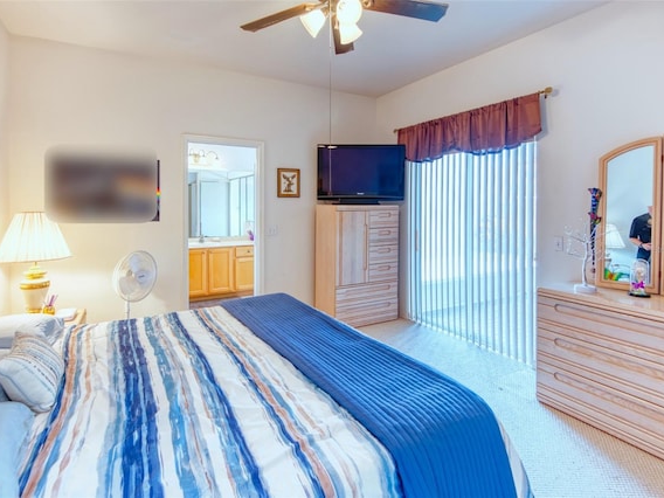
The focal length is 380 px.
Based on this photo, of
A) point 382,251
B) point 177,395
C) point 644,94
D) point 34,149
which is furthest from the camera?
point 382,251

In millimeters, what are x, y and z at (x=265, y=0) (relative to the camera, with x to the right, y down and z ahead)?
(-430, -1607, 2433)

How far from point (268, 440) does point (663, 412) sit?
81.8 inches

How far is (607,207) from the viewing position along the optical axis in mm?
2600

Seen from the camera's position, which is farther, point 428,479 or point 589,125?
point 589,125

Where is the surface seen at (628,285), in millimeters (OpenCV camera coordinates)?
(1889, 235, 2476)

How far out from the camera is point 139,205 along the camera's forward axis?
133 inches

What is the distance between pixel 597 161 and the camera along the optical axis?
266 cm

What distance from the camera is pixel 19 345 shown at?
1.40m

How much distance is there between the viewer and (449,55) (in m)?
3.40

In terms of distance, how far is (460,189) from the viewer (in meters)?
3.68

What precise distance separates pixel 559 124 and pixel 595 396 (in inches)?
74.8

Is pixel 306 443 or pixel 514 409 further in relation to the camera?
pixel 514 409

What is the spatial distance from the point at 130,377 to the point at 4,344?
0.65 metres

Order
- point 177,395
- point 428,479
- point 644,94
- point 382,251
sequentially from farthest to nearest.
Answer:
point 382,251
point 644,94
point 177,395
point 428,479

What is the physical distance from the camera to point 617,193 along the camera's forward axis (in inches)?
100

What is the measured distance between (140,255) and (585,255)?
10.4 ft

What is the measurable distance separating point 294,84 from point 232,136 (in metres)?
0.93

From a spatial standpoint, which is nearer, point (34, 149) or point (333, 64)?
point (34, 149)

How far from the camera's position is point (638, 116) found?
8.04 feet

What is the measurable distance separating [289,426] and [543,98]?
3.04 meters

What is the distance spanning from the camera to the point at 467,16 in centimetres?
271

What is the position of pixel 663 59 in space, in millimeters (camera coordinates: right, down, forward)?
(1991, -1143, 2340)
